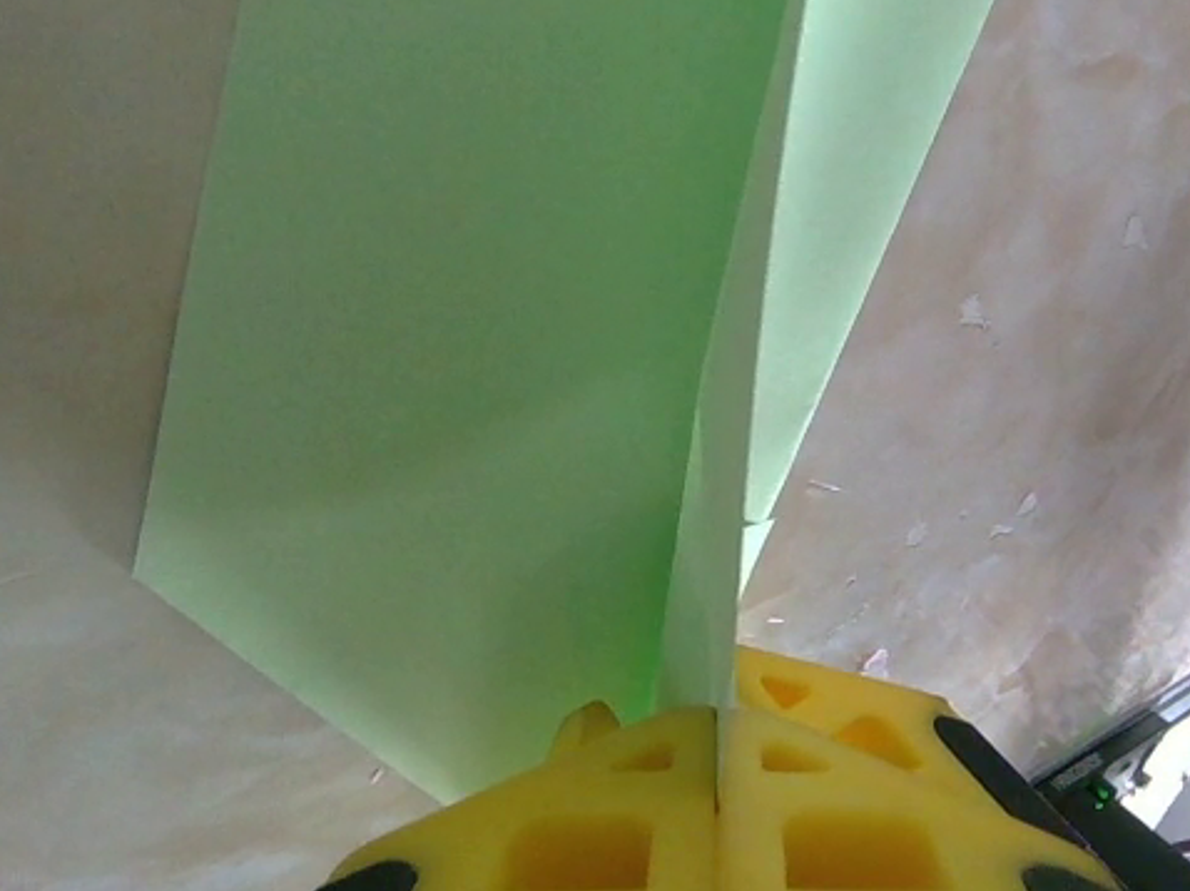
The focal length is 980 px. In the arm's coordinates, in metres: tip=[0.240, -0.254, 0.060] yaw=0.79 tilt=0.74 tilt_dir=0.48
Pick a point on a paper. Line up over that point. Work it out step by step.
Paper: pixel (529, 8)
Spot straight below the gripper: (471, 502)
Gap right in the image ≈ 0.016 m
Gap up in the image ≈ 0.056 m
Image right, in the arm's axes = (cos(yaw), sin(yaw)) = (cos(0.79), sin(0.79)) = (0.704, 0.710)
Image up, in the arm's axes = (-sin(yaw), cos(yaw)) = (-0.710, 0.704)
Move = gap right · image right + gap up · image up = 0.016 · (0.704, 0.710) + 0.056 · (-0.710, 0.704) = (-0.028, 0.051) m
Goal = tip + move = (0.240, -0.254) + (-0.028, 0.051) = (0.212, -0.203) m
Distance to move = √((-0.028)² + 0.051²) = 0.058 m
Already lined up (within 0.02 m)? 0.058 ≥ 0.02, so no
